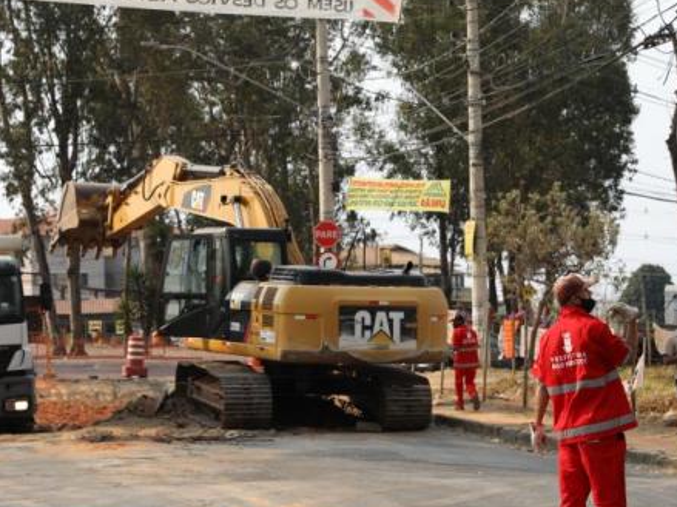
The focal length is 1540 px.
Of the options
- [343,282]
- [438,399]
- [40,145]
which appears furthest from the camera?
[40,145]

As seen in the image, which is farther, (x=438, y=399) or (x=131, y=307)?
(x=131, y=307)

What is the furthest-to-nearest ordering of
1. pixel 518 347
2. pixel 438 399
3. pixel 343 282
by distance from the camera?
pixel 518 347, pixel 438 399, pixel 343 282

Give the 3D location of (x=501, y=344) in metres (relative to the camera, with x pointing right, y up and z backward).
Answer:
(4.70, -2.61, -43.95)

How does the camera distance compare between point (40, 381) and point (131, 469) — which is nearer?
point (131, 469)

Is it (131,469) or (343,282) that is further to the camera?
(343,282)

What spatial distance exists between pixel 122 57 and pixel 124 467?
132ft

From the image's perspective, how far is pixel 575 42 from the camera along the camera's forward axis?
55488mm

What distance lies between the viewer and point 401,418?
21.5 meters

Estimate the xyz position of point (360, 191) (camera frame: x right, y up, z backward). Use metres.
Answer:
(0.58, 1.66, -41.32)

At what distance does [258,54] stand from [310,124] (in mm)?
3852

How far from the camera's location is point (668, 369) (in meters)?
25.9

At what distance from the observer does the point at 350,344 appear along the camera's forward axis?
21.0 m

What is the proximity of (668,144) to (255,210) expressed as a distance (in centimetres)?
1000

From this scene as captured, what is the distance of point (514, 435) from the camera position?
68.3 feet

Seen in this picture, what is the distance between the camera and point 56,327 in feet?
183

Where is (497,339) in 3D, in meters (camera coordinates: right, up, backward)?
(4.77, -2.59, -45.95)

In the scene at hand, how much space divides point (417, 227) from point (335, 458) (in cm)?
4898

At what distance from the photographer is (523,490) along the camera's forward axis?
13853 millimetres

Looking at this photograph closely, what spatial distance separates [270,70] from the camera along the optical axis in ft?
184

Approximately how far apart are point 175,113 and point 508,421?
115 ft

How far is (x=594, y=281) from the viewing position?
385 inches

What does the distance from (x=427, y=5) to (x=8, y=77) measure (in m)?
15.2
